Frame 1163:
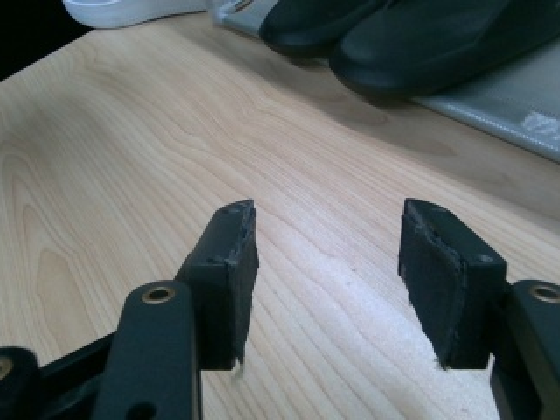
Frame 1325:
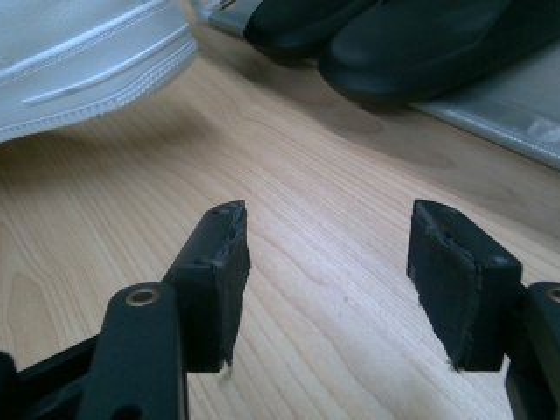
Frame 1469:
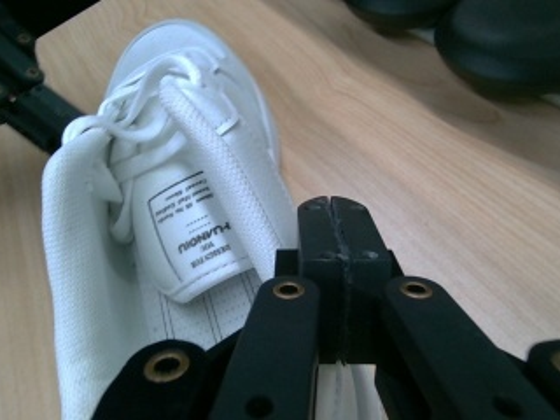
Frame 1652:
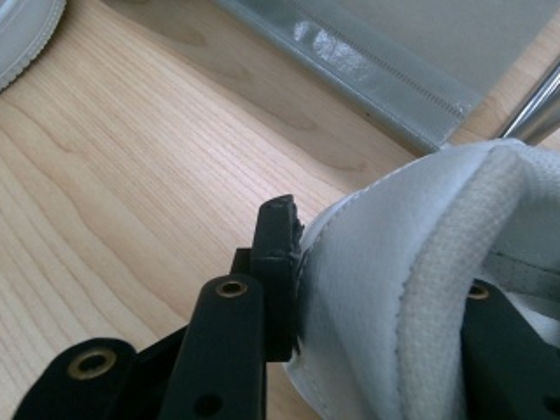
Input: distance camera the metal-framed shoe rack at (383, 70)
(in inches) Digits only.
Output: 8.0
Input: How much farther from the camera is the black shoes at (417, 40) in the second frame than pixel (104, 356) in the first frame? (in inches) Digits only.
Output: 5.5
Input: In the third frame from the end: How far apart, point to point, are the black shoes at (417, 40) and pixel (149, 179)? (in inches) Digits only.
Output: 7.4
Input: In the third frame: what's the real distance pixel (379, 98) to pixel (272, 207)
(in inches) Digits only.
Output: 5.1
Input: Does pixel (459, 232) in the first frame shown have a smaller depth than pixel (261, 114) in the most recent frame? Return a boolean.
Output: true
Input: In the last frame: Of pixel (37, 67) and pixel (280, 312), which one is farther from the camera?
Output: pixel (37, 67)
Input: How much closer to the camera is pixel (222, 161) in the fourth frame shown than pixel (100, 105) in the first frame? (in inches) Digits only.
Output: 6.6
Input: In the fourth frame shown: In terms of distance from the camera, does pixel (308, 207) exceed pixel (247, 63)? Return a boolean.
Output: false
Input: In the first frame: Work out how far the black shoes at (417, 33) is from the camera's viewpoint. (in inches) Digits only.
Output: 9.1
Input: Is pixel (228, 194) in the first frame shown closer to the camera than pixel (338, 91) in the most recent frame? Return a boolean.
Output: false
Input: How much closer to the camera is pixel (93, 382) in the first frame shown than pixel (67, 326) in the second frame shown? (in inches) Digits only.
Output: 5.7
